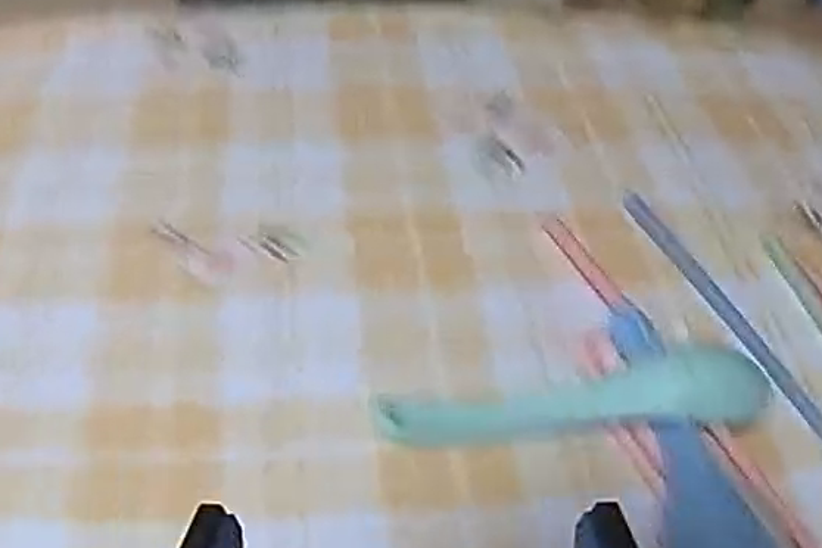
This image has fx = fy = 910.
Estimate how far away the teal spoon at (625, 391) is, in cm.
34.6
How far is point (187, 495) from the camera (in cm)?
29.6
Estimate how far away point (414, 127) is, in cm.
45.6
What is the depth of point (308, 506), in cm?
29.7
